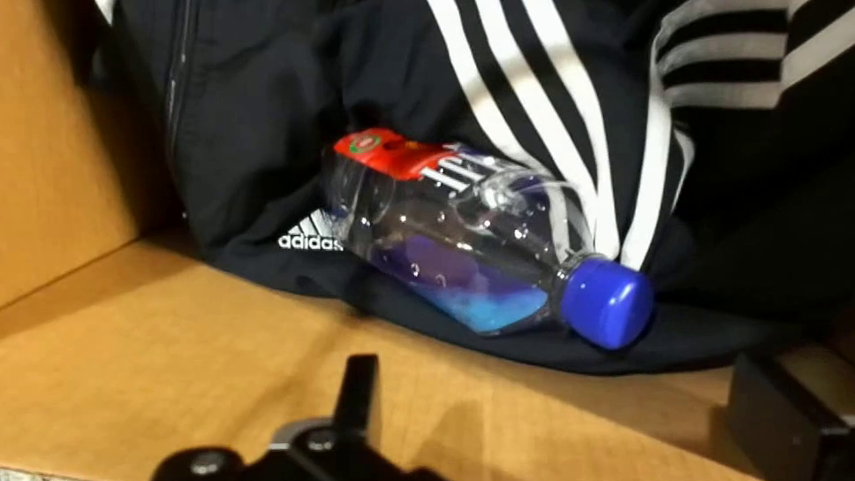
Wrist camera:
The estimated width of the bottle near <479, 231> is 7.0 cm.
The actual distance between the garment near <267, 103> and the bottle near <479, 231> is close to 11.2 cm.
